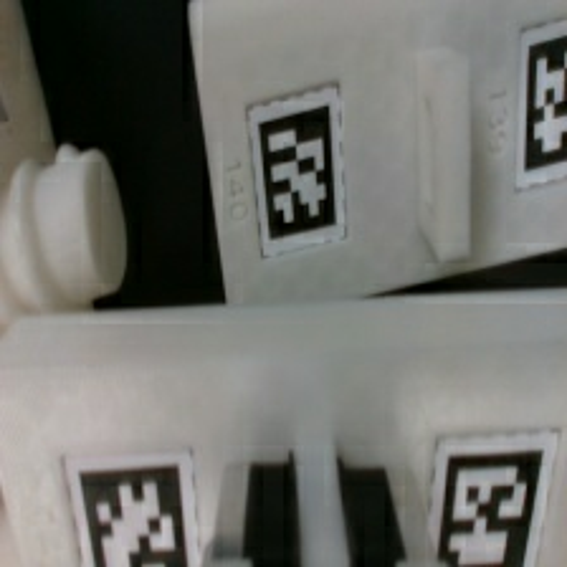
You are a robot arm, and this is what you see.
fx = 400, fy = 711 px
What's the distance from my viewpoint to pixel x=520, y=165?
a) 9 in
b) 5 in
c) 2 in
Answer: b) 5 in
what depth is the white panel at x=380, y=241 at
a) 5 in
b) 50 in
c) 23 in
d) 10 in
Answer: a) 5 in
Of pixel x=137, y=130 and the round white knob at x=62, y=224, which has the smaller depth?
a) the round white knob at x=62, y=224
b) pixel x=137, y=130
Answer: a) the round white knob at x=62, y=224
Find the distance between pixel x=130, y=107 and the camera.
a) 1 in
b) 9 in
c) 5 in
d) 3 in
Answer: c) 5 in
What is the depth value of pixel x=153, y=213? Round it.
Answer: 5 in.
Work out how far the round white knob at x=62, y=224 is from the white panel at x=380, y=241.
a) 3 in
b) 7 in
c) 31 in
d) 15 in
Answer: a) 3 in
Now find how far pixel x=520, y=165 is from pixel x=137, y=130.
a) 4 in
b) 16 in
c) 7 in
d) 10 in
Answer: a) 4 in
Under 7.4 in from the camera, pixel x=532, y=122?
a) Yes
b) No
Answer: a) Yes
